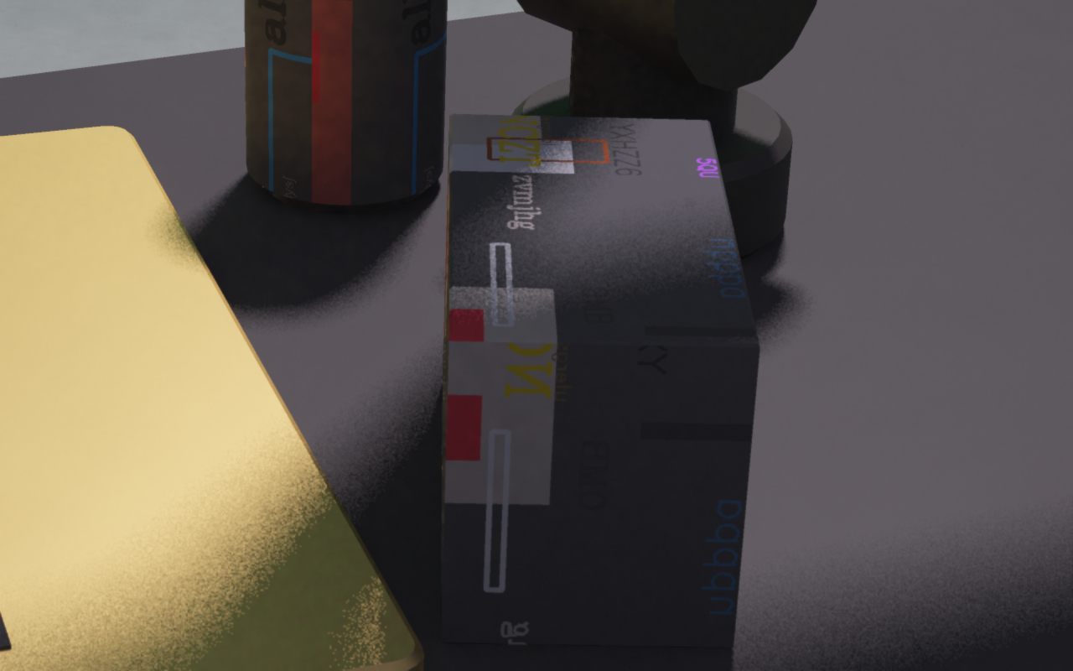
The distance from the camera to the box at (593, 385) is 59.8 cm.
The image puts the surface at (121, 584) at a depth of 62.6 cm.
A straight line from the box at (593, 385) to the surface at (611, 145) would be 11.2 cm long.
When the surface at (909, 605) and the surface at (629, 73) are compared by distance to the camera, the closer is the surface at (909, 605).
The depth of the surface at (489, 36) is 99.0 cm.
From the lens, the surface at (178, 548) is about 64.1 cm away.
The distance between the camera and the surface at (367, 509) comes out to 68.4 cm.
